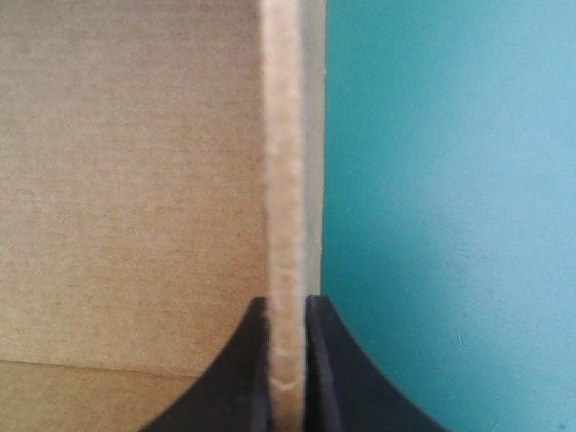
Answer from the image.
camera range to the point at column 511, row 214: 0.354 metres
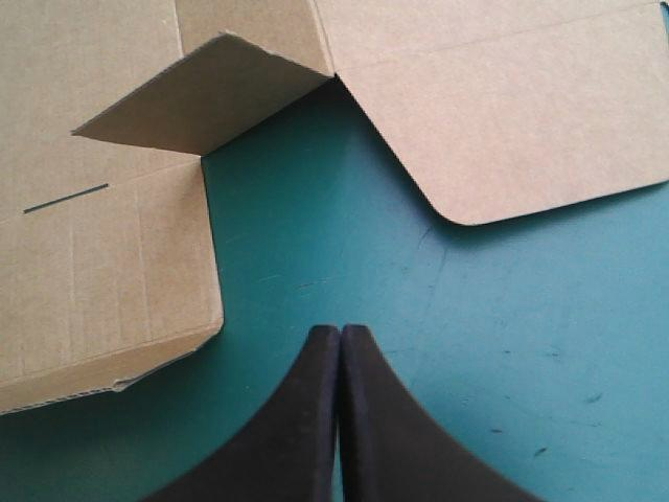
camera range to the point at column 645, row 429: 0.199 metres
